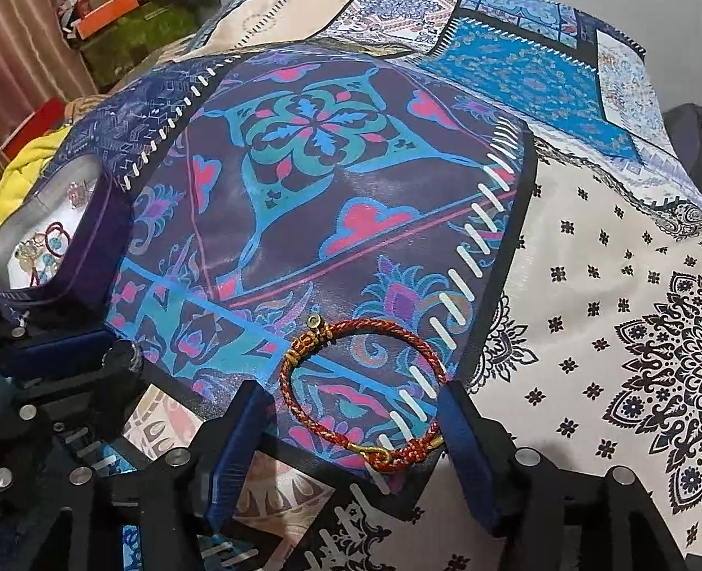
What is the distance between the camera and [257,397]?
103 millimetres

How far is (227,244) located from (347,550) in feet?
0.434

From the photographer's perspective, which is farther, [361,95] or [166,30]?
[166,30]

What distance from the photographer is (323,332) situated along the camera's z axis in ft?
0.425

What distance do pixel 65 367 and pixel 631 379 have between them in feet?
0.729

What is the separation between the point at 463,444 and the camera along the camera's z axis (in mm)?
86

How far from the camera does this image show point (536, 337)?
120mm

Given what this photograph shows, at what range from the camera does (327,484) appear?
0.328 feet

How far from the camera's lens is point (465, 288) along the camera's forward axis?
131 mm

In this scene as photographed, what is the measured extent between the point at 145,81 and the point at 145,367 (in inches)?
9.82

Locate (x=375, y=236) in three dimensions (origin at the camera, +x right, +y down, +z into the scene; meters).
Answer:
(0.010, -0.020, 0.139)

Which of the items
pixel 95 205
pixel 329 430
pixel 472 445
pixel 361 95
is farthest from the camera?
pixel 361 95

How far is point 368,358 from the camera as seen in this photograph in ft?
0.413

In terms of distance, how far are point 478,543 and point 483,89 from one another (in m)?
0.353

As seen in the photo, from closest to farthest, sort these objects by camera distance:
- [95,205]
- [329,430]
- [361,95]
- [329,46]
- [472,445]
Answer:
[472,445]
[329,430]
[95,205]
[361,95]
[329,46]

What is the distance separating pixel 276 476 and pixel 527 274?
119 millimetres

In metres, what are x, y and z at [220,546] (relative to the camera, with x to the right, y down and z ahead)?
(-0.044, 0.088, 0.087)

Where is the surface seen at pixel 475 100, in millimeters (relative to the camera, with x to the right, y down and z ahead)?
(78, -116, 186)

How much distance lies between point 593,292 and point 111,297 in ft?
0.705

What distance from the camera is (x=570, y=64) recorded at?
34.0 centimetres

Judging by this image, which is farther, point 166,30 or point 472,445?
point 166,30

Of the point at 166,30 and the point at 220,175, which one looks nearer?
the point at 220,175

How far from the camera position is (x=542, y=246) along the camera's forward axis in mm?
127
